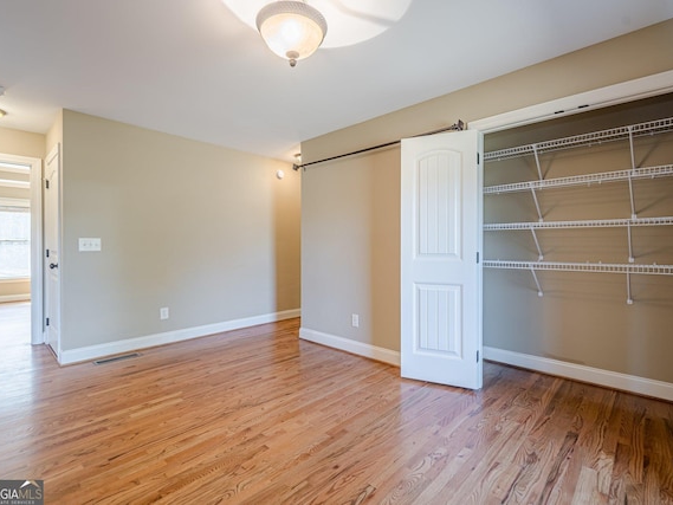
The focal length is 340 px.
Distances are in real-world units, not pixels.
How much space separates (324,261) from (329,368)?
1.29 metres

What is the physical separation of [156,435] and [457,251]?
2.48 meters

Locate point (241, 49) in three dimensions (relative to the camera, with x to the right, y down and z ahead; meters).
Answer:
(-0.64, -1.39, 2.31)

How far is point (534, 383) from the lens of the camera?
281 cm

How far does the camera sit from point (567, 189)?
9.53ft

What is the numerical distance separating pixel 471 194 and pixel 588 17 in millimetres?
1242

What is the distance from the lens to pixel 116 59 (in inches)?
97.5

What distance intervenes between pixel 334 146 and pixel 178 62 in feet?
6.07

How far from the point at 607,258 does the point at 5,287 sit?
10.0 meters

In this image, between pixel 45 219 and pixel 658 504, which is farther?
pixel 45 219

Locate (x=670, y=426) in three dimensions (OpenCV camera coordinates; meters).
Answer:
(2.12, 1.10, 2.07)

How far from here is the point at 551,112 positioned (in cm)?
240

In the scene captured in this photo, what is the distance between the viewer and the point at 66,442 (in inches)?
81.0

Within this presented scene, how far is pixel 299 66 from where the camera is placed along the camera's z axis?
2543mm

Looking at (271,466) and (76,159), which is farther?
(76,159)

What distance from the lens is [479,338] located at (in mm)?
2693

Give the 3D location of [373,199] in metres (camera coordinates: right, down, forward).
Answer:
(0.39, -0.56, 3.54)

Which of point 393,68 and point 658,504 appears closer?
point 658,504

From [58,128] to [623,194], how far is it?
5277 mm

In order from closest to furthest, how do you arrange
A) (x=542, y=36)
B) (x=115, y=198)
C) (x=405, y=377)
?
(x=542, y=36)
(x=405, y=377)
(x=115, y=198)

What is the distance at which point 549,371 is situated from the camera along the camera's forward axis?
2970mm

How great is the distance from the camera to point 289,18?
1.73 m

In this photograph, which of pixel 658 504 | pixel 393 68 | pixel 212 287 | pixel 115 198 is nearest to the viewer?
pixel 658 504
